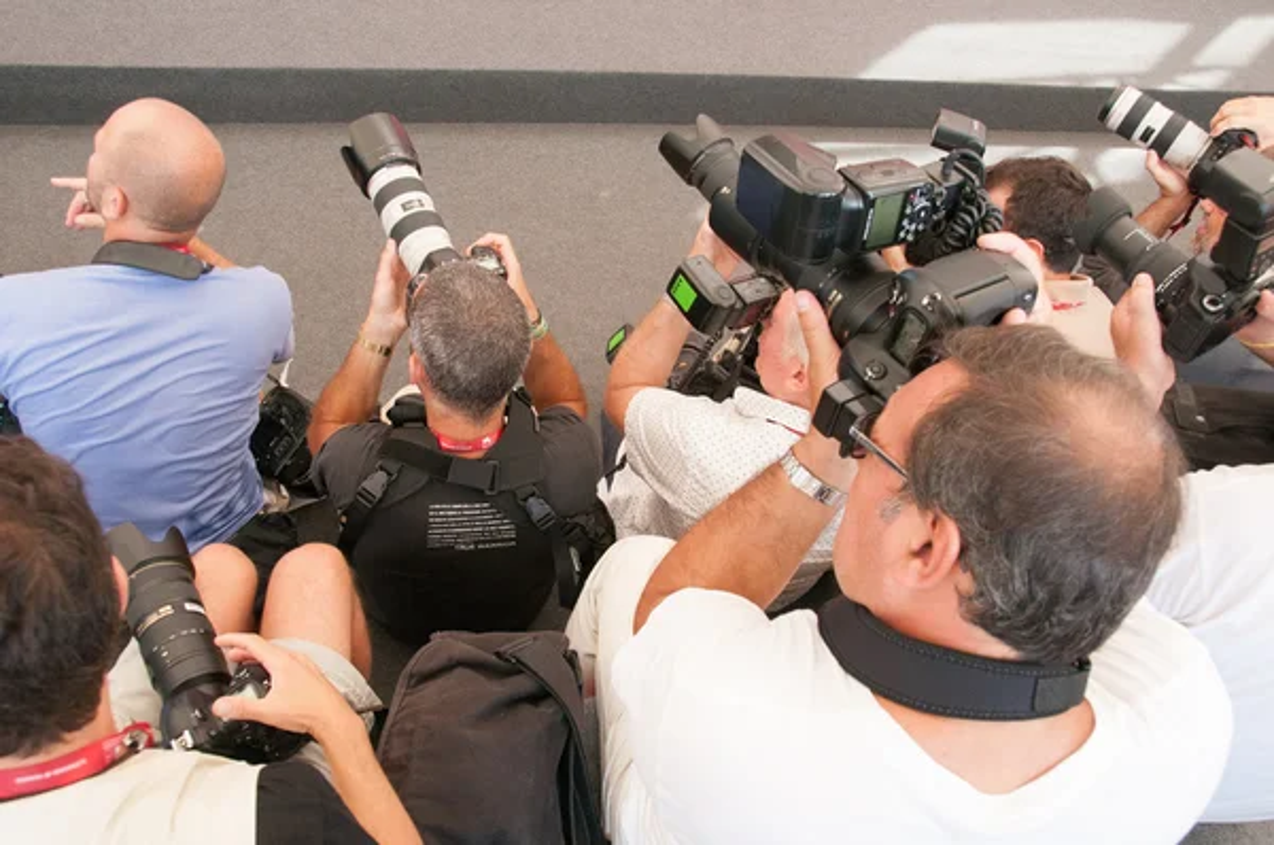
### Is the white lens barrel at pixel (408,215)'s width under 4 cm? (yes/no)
No

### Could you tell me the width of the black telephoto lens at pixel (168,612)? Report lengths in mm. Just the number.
85

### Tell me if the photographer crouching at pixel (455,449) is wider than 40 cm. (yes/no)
Yes

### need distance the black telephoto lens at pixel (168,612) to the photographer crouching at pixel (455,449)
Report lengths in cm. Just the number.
54.4

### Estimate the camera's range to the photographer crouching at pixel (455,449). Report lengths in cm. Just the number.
218.3

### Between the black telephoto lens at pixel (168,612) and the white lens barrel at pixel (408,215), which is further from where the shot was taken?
white lens barrel

